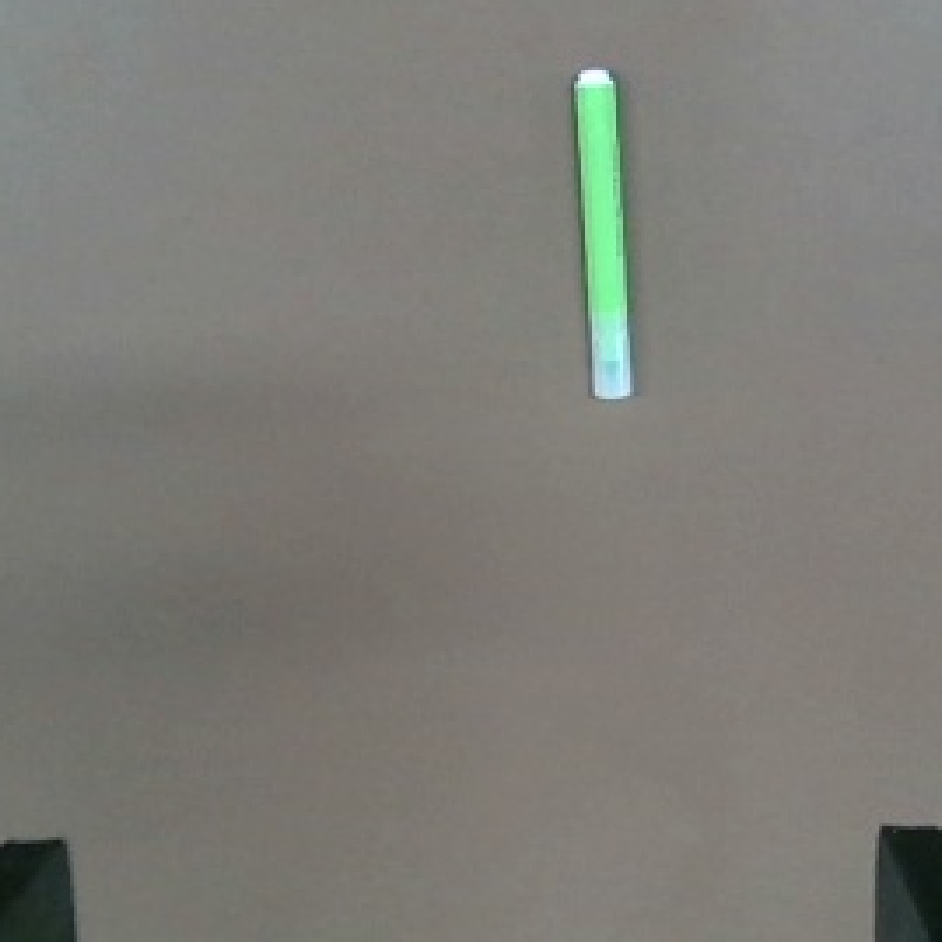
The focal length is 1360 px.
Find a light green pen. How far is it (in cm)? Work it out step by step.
Location: (593, 92)
Edges: (594, 71), (611, 396)
Span in pixels = sqrt((611 - 594)^2 + (396 - 71)^2) = 325 px
True span: about 13.2 cm
Distance from the camera = focal length * true span / span in pixels = 1360 * 13.2 / 325 = 55.2 cm
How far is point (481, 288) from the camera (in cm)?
56.1
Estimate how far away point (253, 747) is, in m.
0.599
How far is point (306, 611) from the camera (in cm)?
58.8
